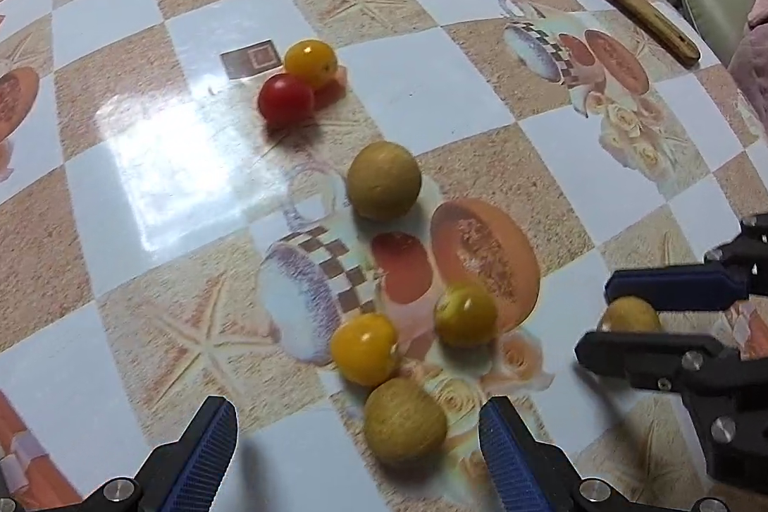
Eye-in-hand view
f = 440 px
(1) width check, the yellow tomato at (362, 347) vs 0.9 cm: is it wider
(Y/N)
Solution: Y.
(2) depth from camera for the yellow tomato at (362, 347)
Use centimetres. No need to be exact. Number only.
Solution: 13
